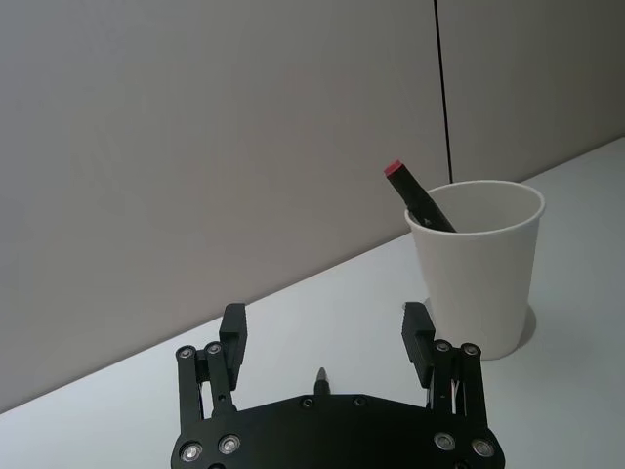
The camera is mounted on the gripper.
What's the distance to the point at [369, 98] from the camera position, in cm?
~41.6 centimetres.
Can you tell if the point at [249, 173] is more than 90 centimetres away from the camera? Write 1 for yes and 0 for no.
0
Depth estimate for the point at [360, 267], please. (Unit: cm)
~44.6 centimetres.
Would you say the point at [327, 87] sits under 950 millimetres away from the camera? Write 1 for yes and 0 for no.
1
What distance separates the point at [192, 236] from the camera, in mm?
~387 millimetres.
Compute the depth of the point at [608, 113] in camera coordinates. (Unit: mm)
~580 millimetres.
